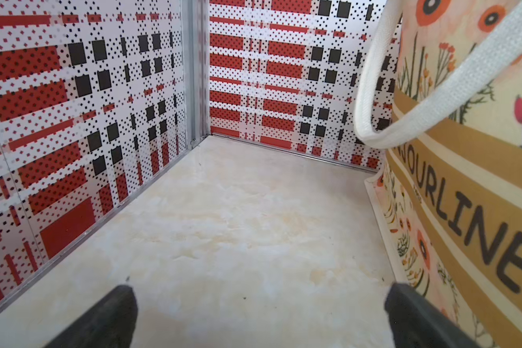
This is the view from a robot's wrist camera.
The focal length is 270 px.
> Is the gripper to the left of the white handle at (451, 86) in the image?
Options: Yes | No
Yes
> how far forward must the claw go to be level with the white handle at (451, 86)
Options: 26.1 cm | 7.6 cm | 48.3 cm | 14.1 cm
7.6 cm
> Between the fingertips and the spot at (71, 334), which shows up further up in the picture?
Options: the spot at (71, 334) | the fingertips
the fingertips
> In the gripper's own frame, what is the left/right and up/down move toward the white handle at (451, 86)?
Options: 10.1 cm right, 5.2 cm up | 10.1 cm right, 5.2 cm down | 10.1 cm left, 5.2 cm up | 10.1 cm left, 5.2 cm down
10.1 cm right, 5.2 cm up
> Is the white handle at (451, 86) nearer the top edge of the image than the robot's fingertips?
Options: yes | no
yes
